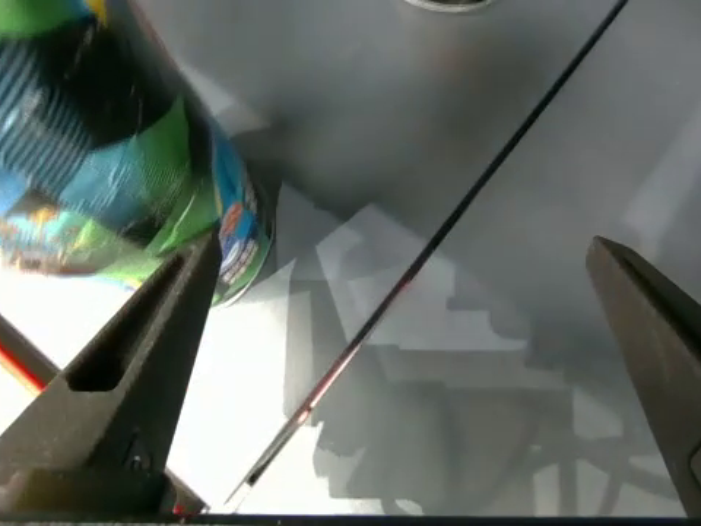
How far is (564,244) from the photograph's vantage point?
0.192 metres

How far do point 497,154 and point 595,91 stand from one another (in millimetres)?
58

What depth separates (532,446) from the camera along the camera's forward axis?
0.560 ft

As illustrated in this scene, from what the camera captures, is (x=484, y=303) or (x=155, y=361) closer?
(x=155, y=361)

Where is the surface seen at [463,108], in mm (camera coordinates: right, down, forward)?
(51, -69, 210)

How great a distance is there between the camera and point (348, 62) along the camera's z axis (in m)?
0.217

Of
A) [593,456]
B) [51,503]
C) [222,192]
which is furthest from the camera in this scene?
[593,456]

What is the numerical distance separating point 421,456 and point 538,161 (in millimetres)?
132

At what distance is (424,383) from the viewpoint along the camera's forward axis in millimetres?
178

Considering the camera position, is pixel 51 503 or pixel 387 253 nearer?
pixel 51 503

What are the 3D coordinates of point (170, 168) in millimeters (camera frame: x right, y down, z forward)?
(-39, -21, 106)

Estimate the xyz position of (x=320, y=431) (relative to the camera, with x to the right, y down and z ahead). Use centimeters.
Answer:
(-1.1, 6.1, 17.3)

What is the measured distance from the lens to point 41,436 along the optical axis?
0.229 feet

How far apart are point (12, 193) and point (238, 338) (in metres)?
0.112

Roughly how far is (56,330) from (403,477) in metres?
0.142

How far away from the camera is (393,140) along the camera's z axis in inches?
8.10

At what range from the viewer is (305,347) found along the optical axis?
0.597 feet

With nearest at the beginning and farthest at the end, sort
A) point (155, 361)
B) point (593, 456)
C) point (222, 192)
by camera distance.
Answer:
point (155, 361), point (222, 192), point (593, 456)

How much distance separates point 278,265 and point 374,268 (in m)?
0.038

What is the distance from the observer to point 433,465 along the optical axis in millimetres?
169

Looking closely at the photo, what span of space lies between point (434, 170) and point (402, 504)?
0.131 meters

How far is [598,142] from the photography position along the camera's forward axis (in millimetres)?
205

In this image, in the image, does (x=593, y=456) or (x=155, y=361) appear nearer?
(x=155, y=361)
